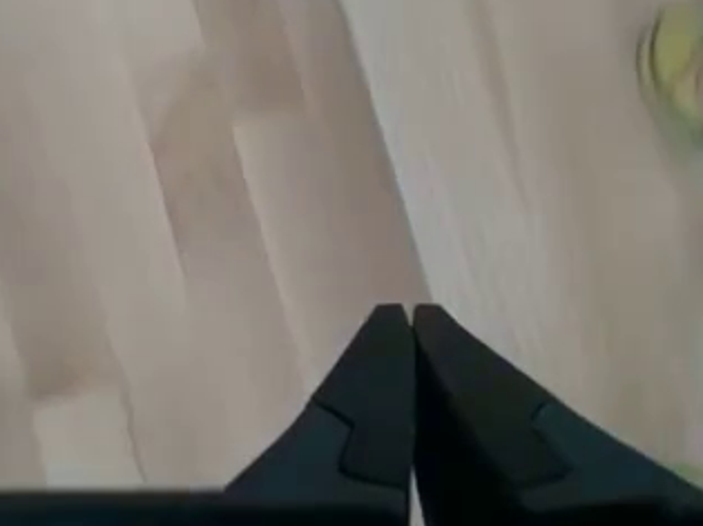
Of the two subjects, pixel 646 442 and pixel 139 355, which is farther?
pixel 139 355

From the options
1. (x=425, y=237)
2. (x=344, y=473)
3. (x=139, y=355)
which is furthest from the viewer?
(x=139, y=355)

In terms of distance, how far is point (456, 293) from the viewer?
0.277 m

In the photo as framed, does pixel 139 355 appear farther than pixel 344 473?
Yes

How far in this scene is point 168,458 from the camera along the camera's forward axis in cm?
38.5

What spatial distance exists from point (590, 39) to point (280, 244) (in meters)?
0.198

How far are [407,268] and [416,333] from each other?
0.333 meters

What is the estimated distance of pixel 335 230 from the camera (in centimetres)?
42.1

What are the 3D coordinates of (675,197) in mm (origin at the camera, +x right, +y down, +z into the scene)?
(134, -28, 302)

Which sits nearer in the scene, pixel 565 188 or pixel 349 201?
pixel 565 188

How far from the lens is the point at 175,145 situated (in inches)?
16.12

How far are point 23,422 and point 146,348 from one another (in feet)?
0.233

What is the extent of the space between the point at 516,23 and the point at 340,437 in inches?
10.60

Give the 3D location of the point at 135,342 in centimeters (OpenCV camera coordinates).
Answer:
(-11.7, 4.2, 39.0)

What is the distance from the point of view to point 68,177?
0.395 metres

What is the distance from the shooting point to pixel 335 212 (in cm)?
42.3

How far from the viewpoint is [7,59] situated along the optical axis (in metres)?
0.397

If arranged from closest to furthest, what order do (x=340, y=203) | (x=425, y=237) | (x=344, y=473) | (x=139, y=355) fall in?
(x=344, y=473)
(x=425, y=237)
(x=139, y=355)
(x=340, y=203)

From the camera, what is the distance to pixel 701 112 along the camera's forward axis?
29.0 centimetres

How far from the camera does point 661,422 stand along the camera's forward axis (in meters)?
0.286

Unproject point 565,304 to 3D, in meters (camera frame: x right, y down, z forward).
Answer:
(0.083, 0.016, 0.285)

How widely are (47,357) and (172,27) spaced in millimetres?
201

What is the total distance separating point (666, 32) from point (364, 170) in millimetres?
187
